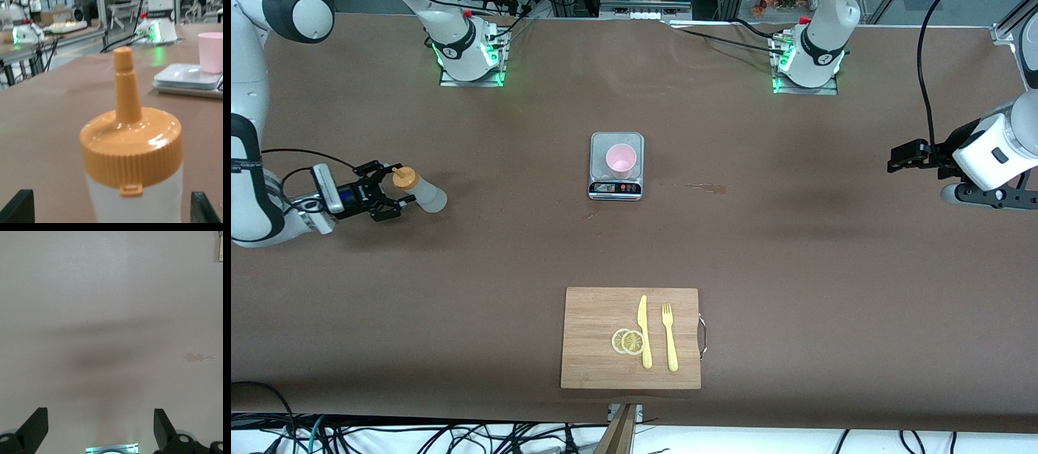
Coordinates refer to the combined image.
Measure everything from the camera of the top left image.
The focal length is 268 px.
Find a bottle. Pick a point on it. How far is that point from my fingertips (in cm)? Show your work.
Where the fingertips would meet: at (114, 196), depth ≈ 16.4 cm
Bottle: at (134, 209), depth ≈ 13.5 cm
Ahead = object depth − fingertip depth = 13.5 − 16.4 = -2.9 cm
Right of the fingertips ≈ 1.2 cm
Down from the fingertips ≈ -0.4 cm
Straight-line distance = √(ahead² + right² + down²) = √((-2.9)² + 1.2² + (-0.4)²) = 3.2 cm
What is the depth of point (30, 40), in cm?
166.6
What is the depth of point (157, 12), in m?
1.174
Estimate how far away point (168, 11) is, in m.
1.169
